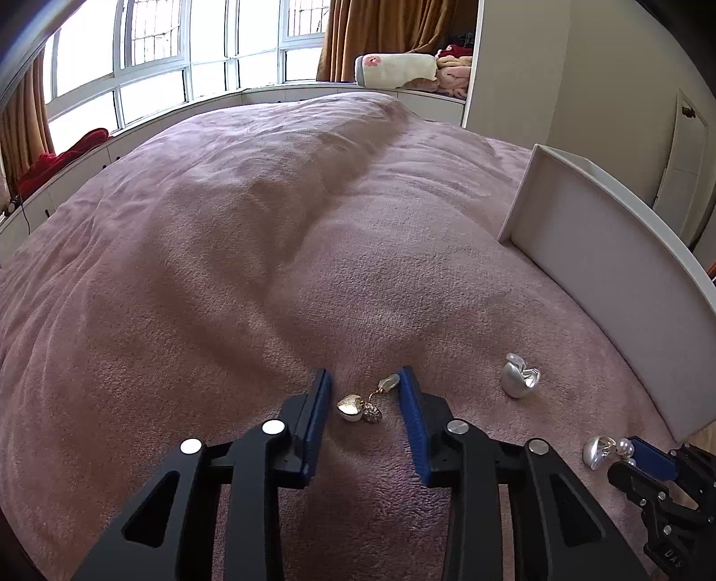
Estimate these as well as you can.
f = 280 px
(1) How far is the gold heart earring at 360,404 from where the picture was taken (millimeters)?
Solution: 108
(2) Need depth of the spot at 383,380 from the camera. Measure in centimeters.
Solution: 11.6
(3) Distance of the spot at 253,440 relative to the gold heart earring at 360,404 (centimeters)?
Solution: 5.0
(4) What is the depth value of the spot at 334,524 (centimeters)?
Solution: 7.7
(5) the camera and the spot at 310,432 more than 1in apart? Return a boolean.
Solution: true
